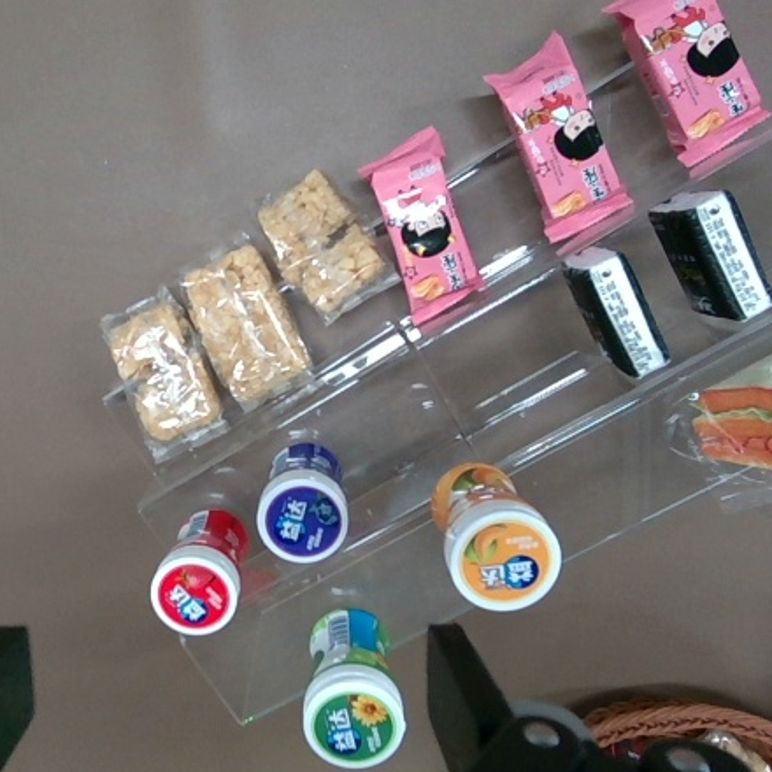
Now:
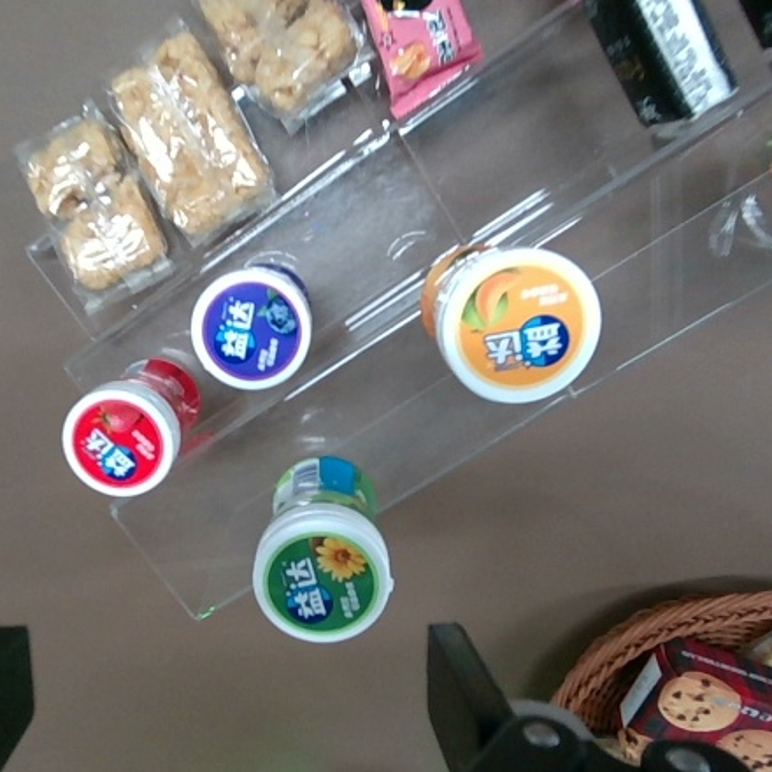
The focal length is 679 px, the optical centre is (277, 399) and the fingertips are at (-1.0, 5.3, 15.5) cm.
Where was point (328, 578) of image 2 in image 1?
[359, 723]
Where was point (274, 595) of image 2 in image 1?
[319, 734]
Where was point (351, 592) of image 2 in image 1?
[375, 734]
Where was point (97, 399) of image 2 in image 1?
[180, 562]
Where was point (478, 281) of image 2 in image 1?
[476, 531]
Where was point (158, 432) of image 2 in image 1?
[226, 589]
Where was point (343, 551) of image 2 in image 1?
[371, 705]
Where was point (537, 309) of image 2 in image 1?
[517, 551]
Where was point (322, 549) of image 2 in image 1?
[355, 703]
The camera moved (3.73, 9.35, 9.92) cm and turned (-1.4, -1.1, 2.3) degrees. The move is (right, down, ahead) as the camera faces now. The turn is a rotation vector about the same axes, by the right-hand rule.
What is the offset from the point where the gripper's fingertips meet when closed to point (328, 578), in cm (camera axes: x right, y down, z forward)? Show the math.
Match in image 1: (359, 723)
Lens distortion: small
Without the rotation = (359, 723) rotated by (1.4, 1.1, -2.3) degrees = (384, 700)
Shift in y = 700 - 578 = 122 px
Pixels from centre = 700 - 399 = 301 px
Depth = (focal length × move down - pixels from centre × move ahead) / shift = (679 × 9.35 - 301 × 9.92) / 122 = (6348.65 - 2985.92) / 122 = 3362.73 / 122 = 27.6 cm
Right of the camera = (x - centre x) × depth / focal length = (328 - 277) × 27.6 / 679 = 2.1 cm
Down from the camera = (y - centre y) × depth / focal length = (578 - 399) × 27.6 / 679 = 7.3 cm
From the fingertips = (right, down, depth) - fingertips = (2.1, 7.3, 27.6) - (-1.0, 5.3, 15.5) = (3.1, 2.0, 12.1) cm
Would closing now pinch that exact spot? no
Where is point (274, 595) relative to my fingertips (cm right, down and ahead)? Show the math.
Match in image 1: (319, 734)
Lens distortion: small
Without the rotation = (319, 734) rotated by (1.4, 1.1, -2.3) degrees = (344, 712)
Shift in y = 712 - 595 = 117 px
Pixels from centre = 712 - 399 = 313 px
Depth = (focal length × move down - pixels from centre × move ahead) / shift = (679 × 9.35 - 313 × 9.92) / 117 = (6348.65 - 3104.96) / 117 = 3243.69 / 117 = 27.7 cm
Right of the camera = (x - centre x) × depth / focal length = (274 - 277) × 27.7 / 679 = -0.1 cm
Down from the camera = (y - centre y) × depth / focal length = (595 - 399) × 27.7 / 679 = 8.0 cm
From the fingertips = (right, down, depth) - fingertips = (-0.1, 8.0, 27.7) - (-1.0, 5.3, 15.5) = (0.9, 2.7, 12.2) cm
Would closing now pinch that exact spot? no
